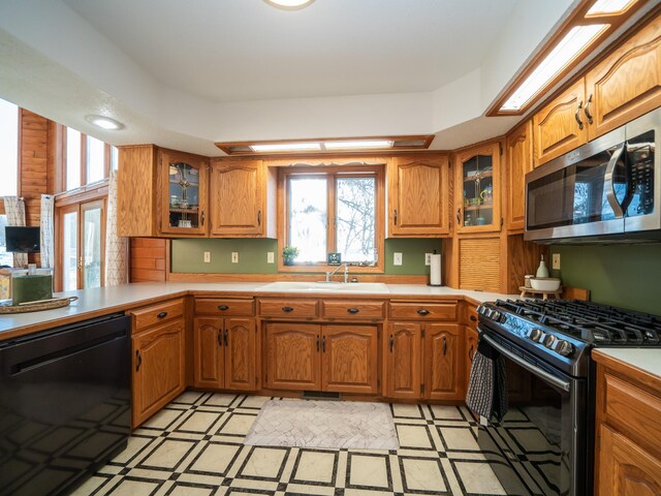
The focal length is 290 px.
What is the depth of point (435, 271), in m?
2.678
